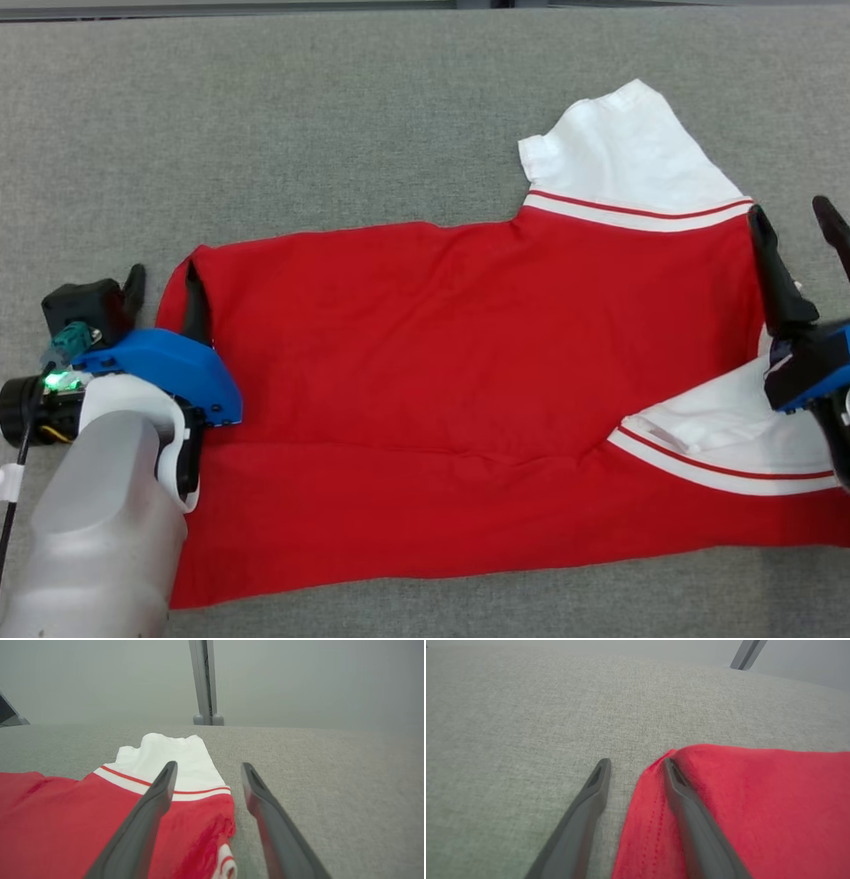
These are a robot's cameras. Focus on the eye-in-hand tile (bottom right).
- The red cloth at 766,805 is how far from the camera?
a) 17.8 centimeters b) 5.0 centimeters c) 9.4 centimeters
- c) 9.4 centimeters
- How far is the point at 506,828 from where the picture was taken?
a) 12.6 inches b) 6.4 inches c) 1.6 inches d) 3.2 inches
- d) 3.2 inches
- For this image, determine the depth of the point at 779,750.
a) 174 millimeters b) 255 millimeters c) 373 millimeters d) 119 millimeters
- d) 119 millimeters
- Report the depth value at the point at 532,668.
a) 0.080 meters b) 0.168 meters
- b) 0.168 meters
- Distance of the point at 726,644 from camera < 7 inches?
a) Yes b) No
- b) No
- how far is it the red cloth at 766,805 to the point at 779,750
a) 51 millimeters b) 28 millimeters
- a) 51 millimeters
